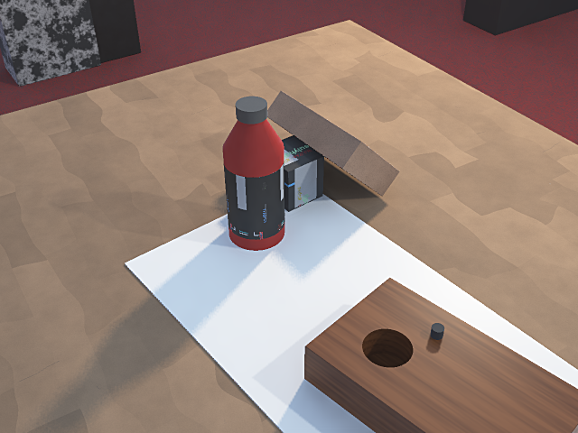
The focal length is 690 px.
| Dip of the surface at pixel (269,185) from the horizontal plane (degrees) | 90 deg |
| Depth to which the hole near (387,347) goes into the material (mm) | 31 mm |
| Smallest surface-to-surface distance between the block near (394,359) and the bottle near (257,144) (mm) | 141 mm |
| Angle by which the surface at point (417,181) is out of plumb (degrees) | 90 deg |
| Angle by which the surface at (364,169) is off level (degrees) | 90 deg |
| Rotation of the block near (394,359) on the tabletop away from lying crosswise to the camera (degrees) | 44 deg |
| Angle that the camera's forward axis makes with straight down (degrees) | 52 deg |
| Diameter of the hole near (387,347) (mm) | 41 mm |
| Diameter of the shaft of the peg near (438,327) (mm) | 11 mm |
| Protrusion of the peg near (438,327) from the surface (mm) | 9 mm |
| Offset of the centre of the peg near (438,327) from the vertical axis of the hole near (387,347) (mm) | 44 mm |
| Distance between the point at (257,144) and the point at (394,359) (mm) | 232 mm |
